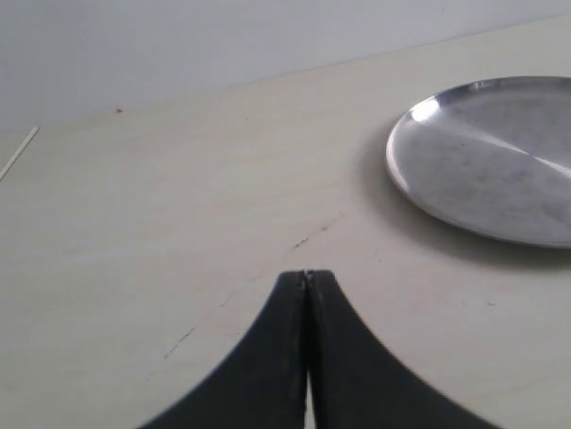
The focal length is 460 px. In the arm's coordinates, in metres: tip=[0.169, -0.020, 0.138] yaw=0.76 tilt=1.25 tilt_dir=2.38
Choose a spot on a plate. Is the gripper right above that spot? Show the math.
Plate: at (500, 157)
Where the gripper would land: below the picture
Error right in the picture ~ 0.156 m
Error up in the picture ~ 0.273 m
Picture right, in the arm's axes = (cos(yaw), sin(yaw)) = (cos(0.76), sin(0.76)) = (0.725, 0.689)
Picture up, in the arm's axes = (-sin(yaw), cos(yaw)) = (-0.689, 0.725)
Move = error right * picture right + error up * picture up = 0.156 * (0.725, 0.689) + 0.273 * (-0.689, 0.725) = (-0.075, 0.305) m
New position = tip + move = (0.169, -0.020) + (-0.075, 0.305) = (0.094, 0.285) m
Length of the move = sqrt((-0.075)**2 + 0.305**2) = 0.314 m
Lined up (within 0.02 m)? 0.314 >= 0.02, so no
